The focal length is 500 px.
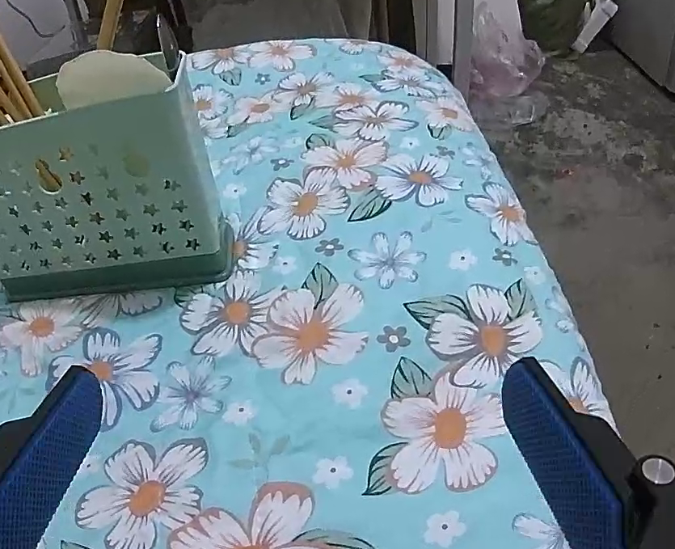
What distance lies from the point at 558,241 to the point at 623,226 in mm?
196

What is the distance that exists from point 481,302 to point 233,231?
18.1 cm

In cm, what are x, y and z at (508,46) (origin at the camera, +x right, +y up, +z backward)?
(53.9, 68.6, -135.5)

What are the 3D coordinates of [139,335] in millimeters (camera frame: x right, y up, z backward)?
(-123, -40, -293)

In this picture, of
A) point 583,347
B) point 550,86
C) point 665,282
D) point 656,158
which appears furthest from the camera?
point 550,86

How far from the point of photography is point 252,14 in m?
1.154

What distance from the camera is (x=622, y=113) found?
4.593 feet

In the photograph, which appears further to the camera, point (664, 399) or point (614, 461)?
point (664, 399)

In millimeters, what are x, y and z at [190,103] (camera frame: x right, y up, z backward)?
(-84, 98, -265)

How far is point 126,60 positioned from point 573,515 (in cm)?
24.4

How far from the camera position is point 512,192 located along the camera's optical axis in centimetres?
38.4

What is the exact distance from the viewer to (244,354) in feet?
0.922

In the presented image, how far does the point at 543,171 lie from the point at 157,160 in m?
1.158

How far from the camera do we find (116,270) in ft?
1.035

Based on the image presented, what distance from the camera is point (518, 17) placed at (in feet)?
4.685

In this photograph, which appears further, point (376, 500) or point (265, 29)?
point (265, 29)

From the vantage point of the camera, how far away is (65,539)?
20.0 centimetres

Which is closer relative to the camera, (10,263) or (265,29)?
(10,263)

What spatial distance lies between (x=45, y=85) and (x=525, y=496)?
1.215 feet

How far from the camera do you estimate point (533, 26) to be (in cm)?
152.8

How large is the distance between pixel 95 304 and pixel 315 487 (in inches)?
7.63

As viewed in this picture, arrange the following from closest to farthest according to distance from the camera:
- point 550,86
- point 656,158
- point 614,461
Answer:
point 614,461 → point 656,158 → point 550,86

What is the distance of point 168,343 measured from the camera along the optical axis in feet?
0.948
